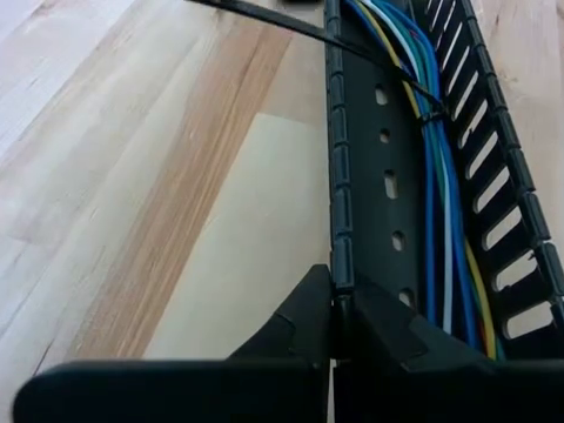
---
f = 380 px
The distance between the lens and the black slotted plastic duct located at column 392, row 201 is 146mm.
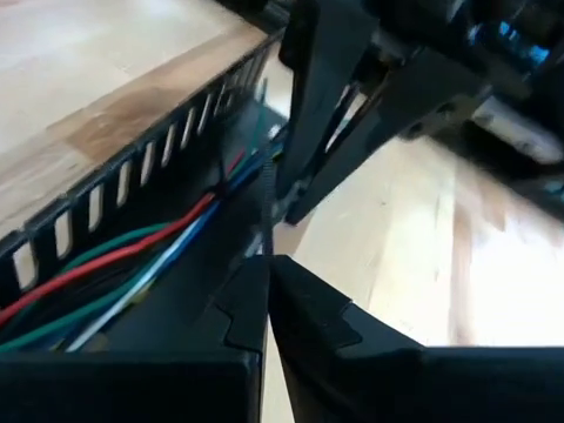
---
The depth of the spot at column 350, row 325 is 67mm.
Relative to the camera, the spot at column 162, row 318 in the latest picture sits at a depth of 143mm.
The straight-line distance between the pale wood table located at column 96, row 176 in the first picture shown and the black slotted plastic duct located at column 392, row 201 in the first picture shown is 121mm.
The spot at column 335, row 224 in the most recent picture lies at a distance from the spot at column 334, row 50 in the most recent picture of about 111mm.
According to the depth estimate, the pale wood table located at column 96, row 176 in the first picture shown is 162mm from the camera.
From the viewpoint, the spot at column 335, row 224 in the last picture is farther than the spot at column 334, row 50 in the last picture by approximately 91mm.
